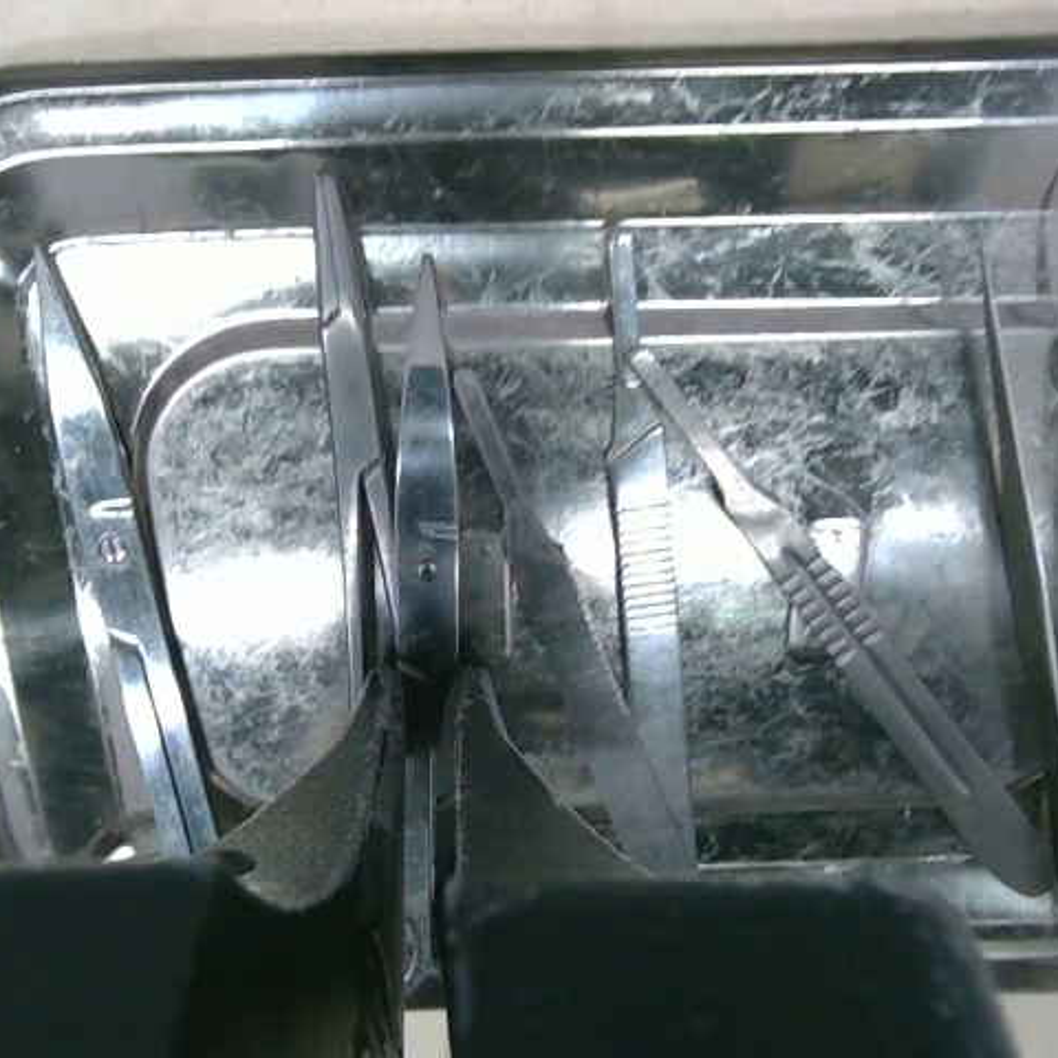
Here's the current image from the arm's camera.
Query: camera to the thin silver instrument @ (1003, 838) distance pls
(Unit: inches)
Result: 6.4 in.
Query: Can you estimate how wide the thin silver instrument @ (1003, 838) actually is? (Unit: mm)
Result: 10 mm.
